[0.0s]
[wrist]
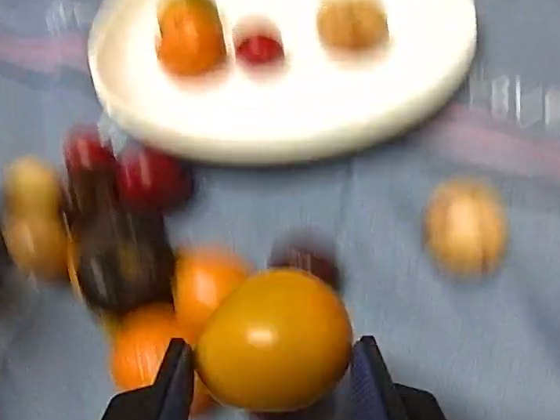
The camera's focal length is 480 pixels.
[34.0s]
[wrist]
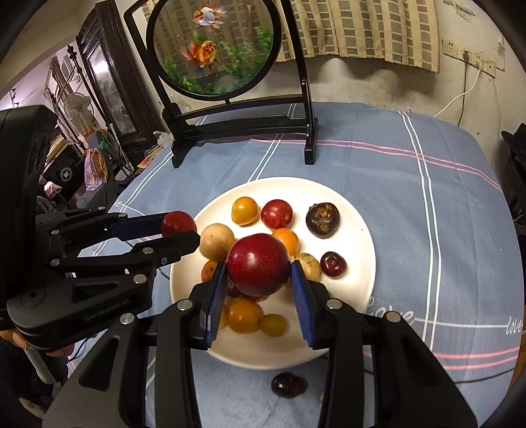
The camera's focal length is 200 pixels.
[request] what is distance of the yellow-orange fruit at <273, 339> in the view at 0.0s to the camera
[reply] 4 in
